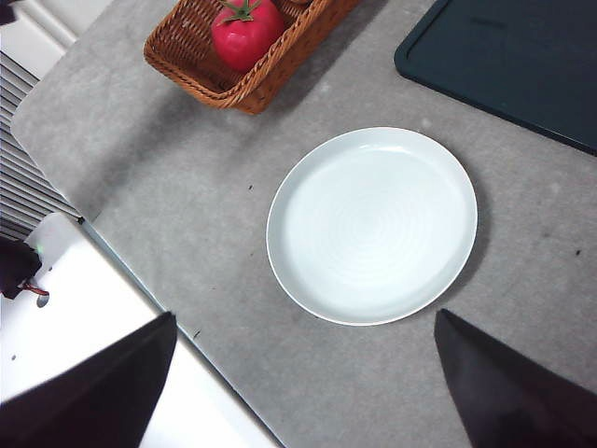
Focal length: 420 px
<question>Does the ray from the fingers go within 4 centimeters of the white plate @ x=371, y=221? (yes/no)</question>
<answer>No</answer>
<question>Where along the depth axis is the dark tray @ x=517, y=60, counting from the camera? Answer in centimeters.</question>
<answer>38.3</answer>
<question>How far must I push the gripper forward so the fingertips line up with the white plate? Answer in centimeters.</question>
<answer>24.8</answer>
<question>What's the approach-axis offset to the tomato from the fingertips? Answer in centimeters.</question>
<answer>37.9</answer>
<question>Are the gripper and the tomato aligned to within 5.1 centimeters? (yes/no)</question>
<answer>No</answer>
<question>Checking alignment with the dark tray: does the arm go left or right?</question>
<answer>right</answer>
